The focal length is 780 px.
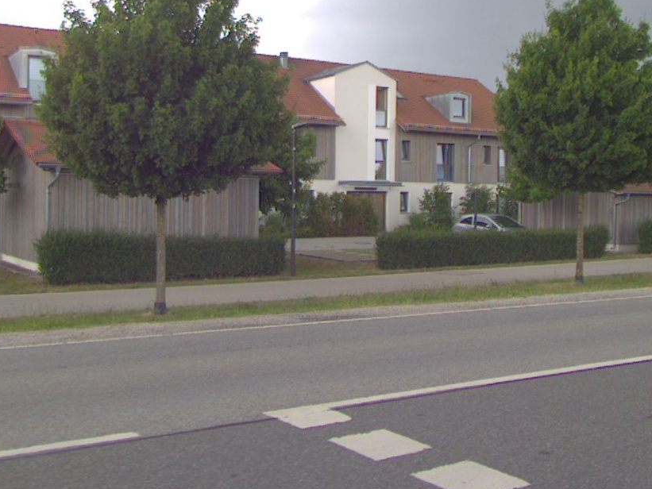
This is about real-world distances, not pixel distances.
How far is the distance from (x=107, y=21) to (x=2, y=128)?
10803mm

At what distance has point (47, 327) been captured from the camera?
9.75 m

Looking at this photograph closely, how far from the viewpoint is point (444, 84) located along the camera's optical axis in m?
52.8

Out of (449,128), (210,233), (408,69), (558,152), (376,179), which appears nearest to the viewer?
(558,152)

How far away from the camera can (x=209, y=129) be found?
1247 cm

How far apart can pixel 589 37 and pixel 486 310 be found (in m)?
11.1

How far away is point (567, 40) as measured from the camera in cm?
1950

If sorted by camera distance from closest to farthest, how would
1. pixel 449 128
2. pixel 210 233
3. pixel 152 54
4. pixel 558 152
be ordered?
pixel 152 54 → pixel 558 152 → pixel 210 233 → pixel 449 128

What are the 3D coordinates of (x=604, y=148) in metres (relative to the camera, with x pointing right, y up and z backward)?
(6.47, 2.18, -19.12)

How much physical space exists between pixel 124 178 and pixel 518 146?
11.2m

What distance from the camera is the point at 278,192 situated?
25085 mm

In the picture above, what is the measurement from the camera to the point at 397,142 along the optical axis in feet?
151

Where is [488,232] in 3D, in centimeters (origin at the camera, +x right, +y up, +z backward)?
(544, 43, -2744)

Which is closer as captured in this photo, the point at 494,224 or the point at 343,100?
the point at 494,224

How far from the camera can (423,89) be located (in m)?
49.3

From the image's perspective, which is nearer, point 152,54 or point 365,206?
point 152,54

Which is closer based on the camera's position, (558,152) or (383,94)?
(558,152)

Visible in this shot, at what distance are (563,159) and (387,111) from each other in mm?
26013

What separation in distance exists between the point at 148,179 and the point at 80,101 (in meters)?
1.75

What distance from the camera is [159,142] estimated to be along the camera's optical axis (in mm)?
12092

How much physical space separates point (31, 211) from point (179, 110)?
10018mm

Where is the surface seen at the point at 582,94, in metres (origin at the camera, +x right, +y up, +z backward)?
(6.04, 3.45, -19.24)

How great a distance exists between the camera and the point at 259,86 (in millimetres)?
12832
